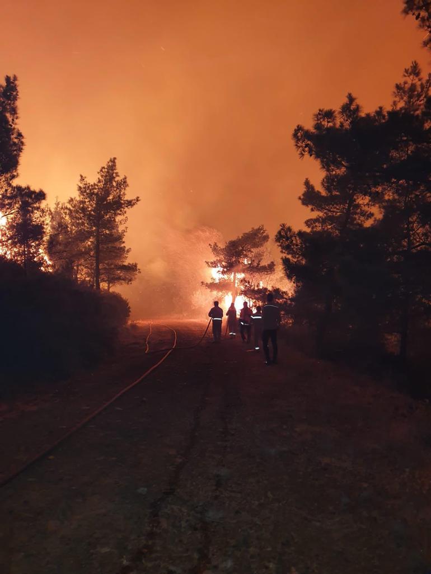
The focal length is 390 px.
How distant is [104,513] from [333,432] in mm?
4076

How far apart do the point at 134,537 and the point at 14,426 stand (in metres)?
4.61

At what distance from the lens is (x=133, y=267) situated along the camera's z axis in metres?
34.0

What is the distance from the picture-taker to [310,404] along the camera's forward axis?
27.4 feet

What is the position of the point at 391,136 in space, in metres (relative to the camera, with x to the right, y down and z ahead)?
(4.30, -3.69, 9.64)

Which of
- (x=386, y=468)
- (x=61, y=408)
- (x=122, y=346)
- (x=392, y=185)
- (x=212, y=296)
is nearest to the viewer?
(x=386, y=468)

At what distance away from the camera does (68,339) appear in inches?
513

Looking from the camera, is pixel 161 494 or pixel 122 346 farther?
pixel 122 346

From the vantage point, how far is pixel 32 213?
58.9ft

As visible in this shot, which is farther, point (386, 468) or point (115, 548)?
point (386, 468)

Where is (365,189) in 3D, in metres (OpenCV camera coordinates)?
(4.77, -3.11, 12.57)

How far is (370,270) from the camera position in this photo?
11.6 m

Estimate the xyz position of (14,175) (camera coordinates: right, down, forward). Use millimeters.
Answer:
(-8612, -4779, 16875)

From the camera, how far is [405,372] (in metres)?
14.4

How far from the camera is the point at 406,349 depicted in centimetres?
1577

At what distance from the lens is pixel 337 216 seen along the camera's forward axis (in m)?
18.4

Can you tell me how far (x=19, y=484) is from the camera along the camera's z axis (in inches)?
180

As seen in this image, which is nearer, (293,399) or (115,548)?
(115,548)

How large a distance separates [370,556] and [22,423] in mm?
6259

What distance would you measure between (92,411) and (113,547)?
15.6ft

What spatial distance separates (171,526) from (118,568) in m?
0.68

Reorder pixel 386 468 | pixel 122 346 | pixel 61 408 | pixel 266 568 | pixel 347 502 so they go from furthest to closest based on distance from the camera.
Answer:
1. pixel 122 346
2. pixel 61 408
3. pixel 386 468
4. pixel 347 502
5. pixel 266 568

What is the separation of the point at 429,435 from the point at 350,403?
2.31 m
